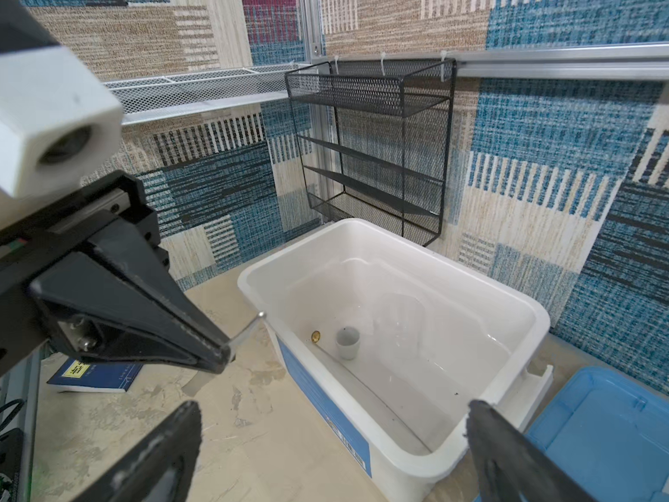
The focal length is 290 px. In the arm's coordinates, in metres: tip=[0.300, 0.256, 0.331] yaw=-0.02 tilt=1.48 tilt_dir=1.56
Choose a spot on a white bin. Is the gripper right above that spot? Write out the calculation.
White bin: at (440, 262)
Spot straight below the gripper: below the image
Gap right in the image ≈ 0.141 m
Gap up in the image ≈ 0.281 m
Image right, in the arm's axes = (cos(yaw), sin(yaw)) = (cos(-0.02), sin(-0.02)) = (1.000, -0.020)
Image up, in the arm's axes = (-sin(yaw), cos(yaw)) = (0.020, 1.000)
Move = gap right × image right + gap up × image up = 0.141 × (1.000, -0.020) + 0.281 × (0.020, 1.000) = (0.147, 0.278) m
Goal = tip + move = (0.300, 0.256) + (0.147, 0.278) = (0.447, 0.534) m
Distance to move = √(0.147² + 0.278²) = 0.314 m
Lined up (within 0.02 m)? 0.314 ≥ 0.02, so no
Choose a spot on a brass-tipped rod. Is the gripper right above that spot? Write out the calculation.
Brass-tipped rod: at (315, 335)
Spot straight below the gripper: below the image
Gap right in the image ≈ -0.049 m
Gap up in the image ≈ 0.323 m
Image right, in the arm's axes = (cos(yaw), sin(yaw)) = (cos(-0.02), sin(-0.02)) = (1.000, -0.020)
Image up, in the arm's axes = (-sin(yaw), cos(yaw)) = (0.020, 1.000)
Move = gap right × image right + gap up × image up = -0.049 × (1.000, -0.020) + 0.323 × (0.020, 1.000) = (-0.043, 0.324) m
Goal = tip + move = (0.300, 0.256) + (-0.043, 0.324) = (0.257, 0.580) m
Distance to move = √((-0.043)² + 0.324²) = 0.327 m
Lined up (within 0.02 m)? 0.327 ≥ 0.02, so no
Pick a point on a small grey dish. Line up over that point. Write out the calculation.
Small grey dish: at (348, 343)
Spot straight below the gripper: below the image
Gap right in the image ≈ 0.008 m
Gap up in the image ≈ 0.292 m
Image right, in the arm's axes = (cos(yaw), sin(yaw)) = (cos(-0.02), sin(-0.02)) = (1.000, -0.020)
Image up, in the arm's axes = (-sin(yaw), cos(yaw)) = (0.020, 1.000)
Move = gap right × image right + gap up × image up = 0.008 × (1.000, -0.020) + 0.292 × (0.020, 1.000) = (0.014, 0.292) m
Goal = tip + move = (0.300, 0.256) + (0.014, 0.292) = (0.314, 0.548) m
Distance to move = √(0.014² + 0.292²) = 0.292 m
Lined up already (within 0.02 m)? 0.292 ≥ 0.02, so no
